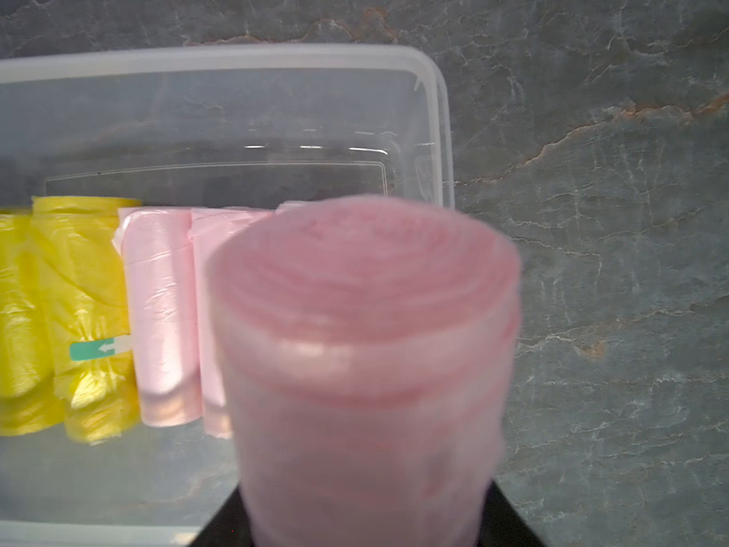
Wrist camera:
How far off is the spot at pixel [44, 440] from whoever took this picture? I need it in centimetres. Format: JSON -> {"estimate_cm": 24.1}
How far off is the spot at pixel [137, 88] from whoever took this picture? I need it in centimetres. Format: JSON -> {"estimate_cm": 20.0}
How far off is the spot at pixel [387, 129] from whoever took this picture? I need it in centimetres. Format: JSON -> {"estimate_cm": 19.9}
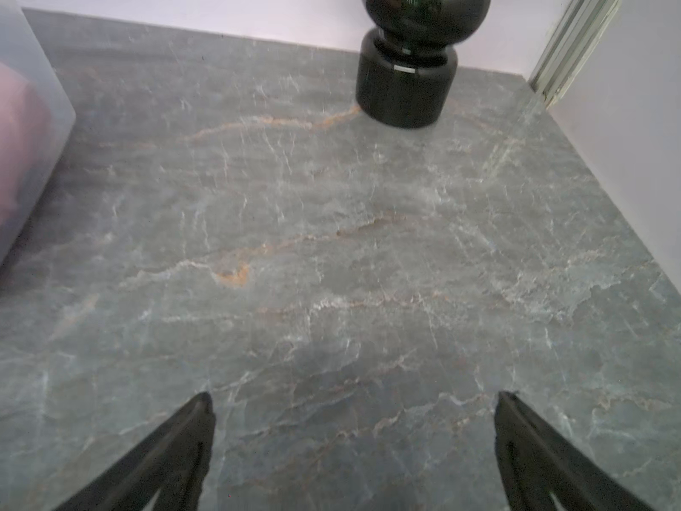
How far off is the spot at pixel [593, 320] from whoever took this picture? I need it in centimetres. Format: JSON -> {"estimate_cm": 17.7}
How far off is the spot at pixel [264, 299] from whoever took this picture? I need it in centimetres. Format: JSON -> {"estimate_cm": 16.4}
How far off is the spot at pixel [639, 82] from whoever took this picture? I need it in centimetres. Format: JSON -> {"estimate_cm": 28.2}
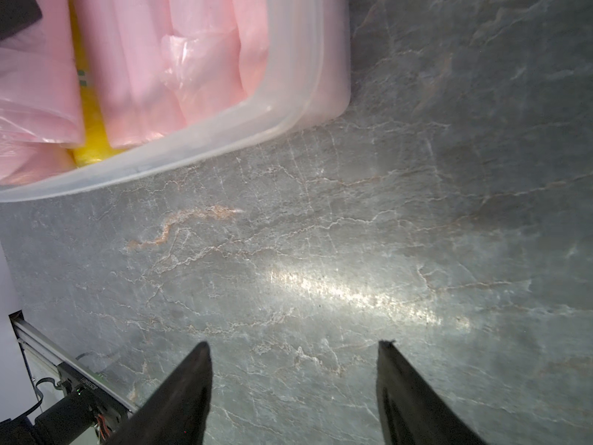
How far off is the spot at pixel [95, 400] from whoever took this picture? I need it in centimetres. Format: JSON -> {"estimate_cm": 40.0}
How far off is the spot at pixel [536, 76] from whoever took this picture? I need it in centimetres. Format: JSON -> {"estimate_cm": 10.7}
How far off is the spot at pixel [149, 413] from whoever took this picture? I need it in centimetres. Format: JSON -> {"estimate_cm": 6.4}
